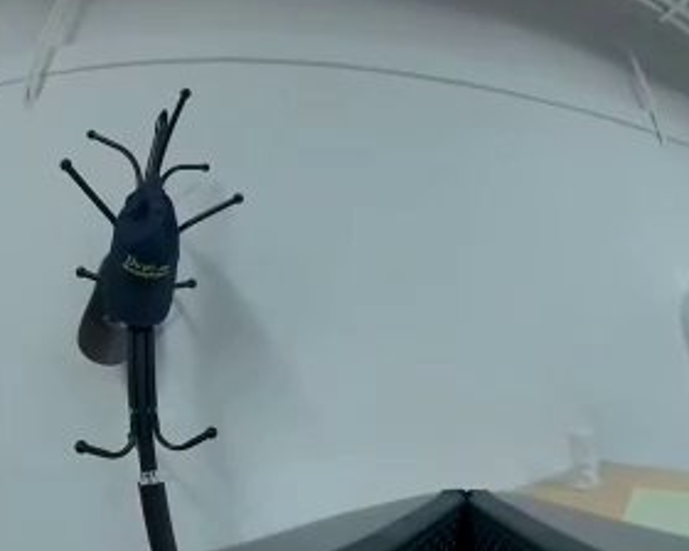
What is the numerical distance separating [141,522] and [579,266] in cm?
141.9

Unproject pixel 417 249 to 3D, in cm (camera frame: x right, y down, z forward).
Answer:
(19.5, -7.3, 101.2)

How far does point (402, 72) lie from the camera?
1224 mm

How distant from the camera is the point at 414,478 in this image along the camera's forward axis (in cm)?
81.8

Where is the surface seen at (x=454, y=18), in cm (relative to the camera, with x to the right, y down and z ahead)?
(39.1, -109.7, 137.7)

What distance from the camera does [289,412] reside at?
2.792 feet

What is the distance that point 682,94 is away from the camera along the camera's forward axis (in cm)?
155.8

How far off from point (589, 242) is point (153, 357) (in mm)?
1292

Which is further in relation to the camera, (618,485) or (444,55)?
(444,55)

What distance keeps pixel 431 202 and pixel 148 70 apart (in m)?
0.980

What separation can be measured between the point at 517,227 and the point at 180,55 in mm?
1213

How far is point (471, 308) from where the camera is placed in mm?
973

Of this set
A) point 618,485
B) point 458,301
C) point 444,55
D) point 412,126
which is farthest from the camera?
point 444,55

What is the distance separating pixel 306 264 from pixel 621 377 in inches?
41.05

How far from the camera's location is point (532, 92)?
129.7cm

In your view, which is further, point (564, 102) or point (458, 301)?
point (564, 102)

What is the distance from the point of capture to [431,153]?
1125mm

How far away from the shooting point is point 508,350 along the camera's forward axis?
3.097 ft

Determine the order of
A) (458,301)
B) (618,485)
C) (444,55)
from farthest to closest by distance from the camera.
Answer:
(444,55)
(458,301)
(618,485)

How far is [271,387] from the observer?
86.7cm

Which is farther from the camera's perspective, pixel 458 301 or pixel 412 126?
pixel 412 126

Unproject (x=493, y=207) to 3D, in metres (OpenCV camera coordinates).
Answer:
(0.452, -0.221, 1.090)

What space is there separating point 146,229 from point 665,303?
63.28 inches
